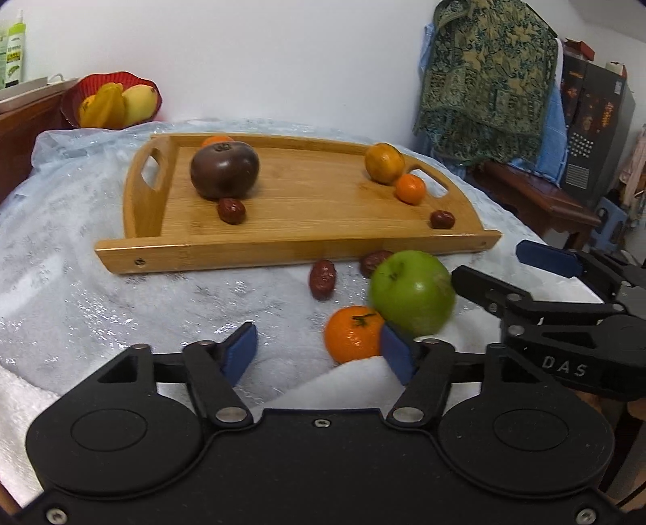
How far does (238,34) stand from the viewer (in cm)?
54.1

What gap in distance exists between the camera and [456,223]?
31.8 cm

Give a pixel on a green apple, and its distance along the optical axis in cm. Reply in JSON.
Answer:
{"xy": [412, 291], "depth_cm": 17.1}

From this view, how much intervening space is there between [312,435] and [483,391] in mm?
45

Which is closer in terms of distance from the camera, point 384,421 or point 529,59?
point 384,421

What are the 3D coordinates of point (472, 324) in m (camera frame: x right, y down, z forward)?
(0.114, 0.053, 0.202)

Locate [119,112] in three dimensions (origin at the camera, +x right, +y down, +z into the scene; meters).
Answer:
(-0.342, -0.240, 0.384)

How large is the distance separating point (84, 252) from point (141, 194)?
6.6 cm

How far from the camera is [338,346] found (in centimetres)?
16.3

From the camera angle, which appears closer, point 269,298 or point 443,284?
point 443,284

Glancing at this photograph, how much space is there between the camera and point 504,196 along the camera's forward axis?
69.5cm

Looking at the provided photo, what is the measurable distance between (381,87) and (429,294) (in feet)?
2.461

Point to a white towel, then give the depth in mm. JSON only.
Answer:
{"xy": [347, 376], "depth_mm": 138}

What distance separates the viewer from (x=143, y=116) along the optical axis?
0.429 m

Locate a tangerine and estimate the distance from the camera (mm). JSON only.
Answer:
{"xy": [352, 332], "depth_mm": 162}

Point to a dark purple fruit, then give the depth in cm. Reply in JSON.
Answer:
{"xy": [224, 170], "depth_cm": 23.7}

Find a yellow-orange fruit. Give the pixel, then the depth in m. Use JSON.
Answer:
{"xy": [384, 162], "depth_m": 0.347}

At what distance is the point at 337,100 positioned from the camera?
72.3 cm

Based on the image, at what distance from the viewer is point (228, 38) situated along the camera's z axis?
1.767ft

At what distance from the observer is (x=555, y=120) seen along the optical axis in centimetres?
81.4

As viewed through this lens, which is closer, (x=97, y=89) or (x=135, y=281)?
(x=135, y=281)

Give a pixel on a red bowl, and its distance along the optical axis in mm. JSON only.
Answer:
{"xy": [109, 103], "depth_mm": 357}

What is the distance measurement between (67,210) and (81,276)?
113mm
